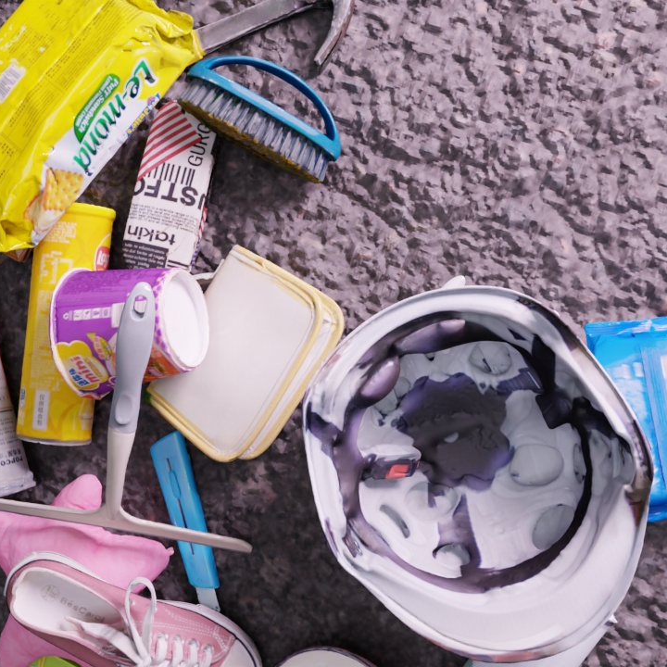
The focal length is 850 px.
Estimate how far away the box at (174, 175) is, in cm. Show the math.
Edges: (176, 102), (137, 268)
Actual span across the line of sight ≈ 14.8 cm
Apparent span = √((176 - 137)² + (268 - 102)²) = 171 px
Depth = focal length × actual span / apparent span = 850 × 14.8 / 171 = 73.6 cm
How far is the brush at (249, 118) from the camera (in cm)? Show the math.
Edges: (193, 64), (340, 153)
Actual span across the line of sight ≈ 14.3 cm
Apparent span = √((340 - 193)² + (153 - 64)²) = 172 px
Depth = focal length × actual span / apparent span = 850 × 14.3 / 172 = 70.7 cm
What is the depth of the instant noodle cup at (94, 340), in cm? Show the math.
Edges: (50, 333), (209, 333)
Actual span across the line of sight ≈ 13.0 cm
Apparent span = 209 - 50 = 159 px
Depth = focal length × actual span / apparent span = 850 × 13.0 / 159 = 69.5 cm
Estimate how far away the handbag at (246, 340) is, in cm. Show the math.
Edges: (294, 275), (188, 441)
Actual span across the line of sight ≈ 17.1 cm
Apparent span = √((294 - 188)² + (441 - 275)²) = 197 px
Depth = focal length × actual span / apparent span = 850 × 17.1 / 197 = 73.8 cm
